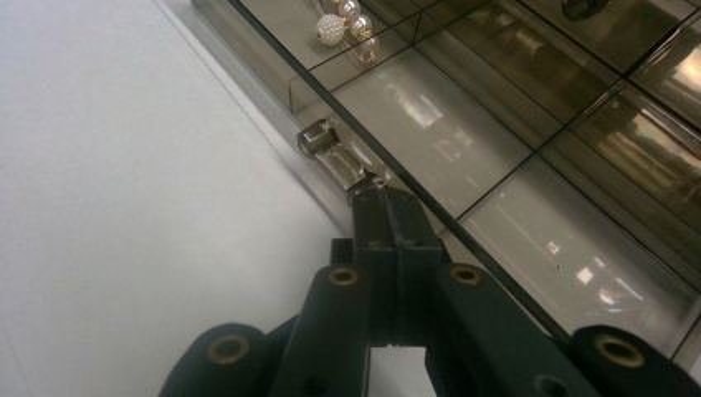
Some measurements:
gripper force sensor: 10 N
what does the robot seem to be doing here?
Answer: sorting small items with a clear organizer
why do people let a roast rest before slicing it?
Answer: resting helps the meat hold on to its juices when you cut it.
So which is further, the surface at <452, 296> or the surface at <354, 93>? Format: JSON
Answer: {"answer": "surface at <354, 93>"}
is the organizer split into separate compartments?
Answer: yes, it has several compartments.
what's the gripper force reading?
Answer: 10 N
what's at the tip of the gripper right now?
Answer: a small shiny metallic piece
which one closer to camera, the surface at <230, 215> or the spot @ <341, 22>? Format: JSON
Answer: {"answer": "surface at <230, 215>"}
